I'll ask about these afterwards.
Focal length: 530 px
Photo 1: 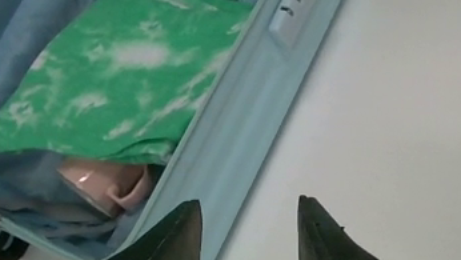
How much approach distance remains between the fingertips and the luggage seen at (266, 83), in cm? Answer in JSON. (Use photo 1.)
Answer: {"answer_cm": 27.2}
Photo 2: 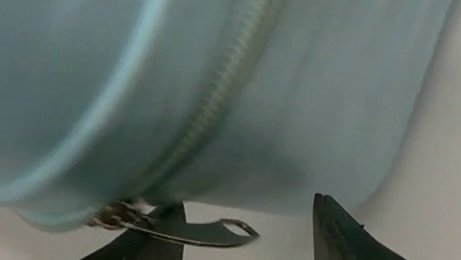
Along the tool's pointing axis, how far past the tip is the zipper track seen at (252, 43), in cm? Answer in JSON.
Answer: {"answer_cm": 1.3}
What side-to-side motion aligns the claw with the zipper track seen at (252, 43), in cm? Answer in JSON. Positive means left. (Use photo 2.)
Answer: {"left_cm": -0.2}
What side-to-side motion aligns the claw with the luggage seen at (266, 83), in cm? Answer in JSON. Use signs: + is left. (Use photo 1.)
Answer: {"left_cm": -0.5}
